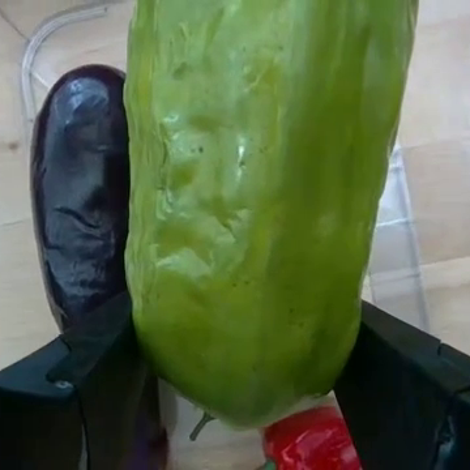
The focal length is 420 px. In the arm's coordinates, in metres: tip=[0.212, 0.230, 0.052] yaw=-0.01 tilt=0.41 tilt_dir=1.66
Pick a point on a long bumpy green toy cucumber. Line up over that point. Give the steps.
Long bumpy green toy cucumber: at (261, 196)
Going straight down, the gripper lands at: (232, 313)
Gap right in the image ≈ 0.004 m
Gap up in the image ≈ 0.024 m
Image right, in the arm's axes = (cos(yaw), sin(yaw)) = (cos(-0.01), sin(-0.01)) = (1.000, -0.010)
Image up, in the arm's axes = (-sin(yaw), cos(yaw)) = (0.010, 1.000)
Move = gap right × image right + gap up × image up = 0.004 × (1.000, -0.010) + 0.024 × (0.010, 1.000) = (0.004, 0.024) m
New position = tip + move = (0.212, 0.230) + (0.004, 0.024) = (0.216, 0.254) m
Length of the move = √(0.004² + 0.024²) = 0.024 m
Already lined up (within 0.02 m)? 0.024 ≥ 0.02, so no
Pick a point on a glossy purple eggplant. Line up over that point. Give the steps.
Glossy purple eggplant: at (82, 189)
Going straight down, the gripper lands at: (232, 313)
Gap right in the image ≈ -0.046 m
Gap up in the image ≈ 0.038 m
Image right, in the arm's axes = (cos(yaw), sin(yaw)) = (cos(-0.01), sin(-0.01)) = (1.000, -0.010)
Image up, in the arm's axes = (-sin(yaw), cos(yaw)) = (0.010, 1.000)
Move = gap right × image right + gap up × image up = -0.046 × (1.000, -0.010) + 0.038 × (0.010, 1.000) = (-0.046, 0.038) m
New position = tip + move = (0.212, 0.230) + (-0.046, 0.038) = (0.166, 0.268) m
Length of the move = √((-0.046)² + 0.038²) = 0.060 m
Already lined up (within 0.02 m)? 0.060 ≥ 0.02, so no
